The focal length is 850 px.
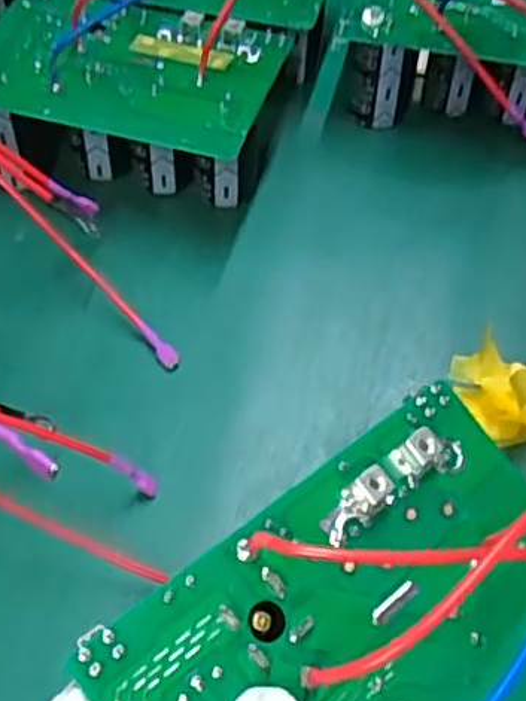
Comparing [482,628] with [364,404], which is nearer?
[482,628]

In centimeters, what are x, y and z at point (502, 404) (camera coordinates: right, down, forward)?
(10.6, 2.4, 37.7)

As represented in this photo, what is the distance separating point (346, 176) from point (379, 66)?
0.211ft

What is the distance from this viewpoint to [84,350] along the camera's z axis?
1.343ft

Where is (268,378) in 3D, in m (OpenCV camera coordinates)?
(0.003, 0.014, 0.401)

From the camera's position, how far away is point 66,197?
1.369ft

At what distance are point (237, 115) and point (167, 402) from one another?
0.150 metres

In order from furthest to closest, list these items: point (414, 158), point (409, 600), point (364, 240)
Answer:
point (414, 158) → point (364, 240) → point (409, 600)

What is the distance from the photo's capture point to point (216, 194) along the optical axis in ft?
1.525

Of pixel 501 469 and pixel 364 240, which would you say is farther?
pixel 364 240

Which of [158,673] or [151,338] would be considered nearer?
[158,673]

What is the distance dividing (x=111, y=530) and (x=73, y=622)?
41mm

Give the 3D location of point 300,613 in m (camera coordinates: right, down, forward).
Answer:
(0.011, 0.080, 0.250)

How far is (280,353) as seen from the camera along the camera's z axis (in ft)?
1.350

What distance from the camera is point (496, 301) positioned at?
438 millimetres

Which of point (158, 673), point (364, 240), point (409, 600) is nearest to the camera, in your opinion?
point (158, 673)

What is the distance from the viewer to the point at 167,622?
0.238m

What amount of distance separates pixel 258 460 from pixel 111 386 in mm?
79

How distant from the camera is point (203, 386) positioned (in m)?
0.397

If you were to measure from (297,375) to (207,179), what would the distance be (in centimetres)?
12.4

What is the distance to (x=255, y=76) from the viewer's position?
1.497 feet

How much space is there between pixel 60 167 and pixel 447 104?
0.230m

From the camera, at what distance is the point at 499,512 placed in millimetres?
282
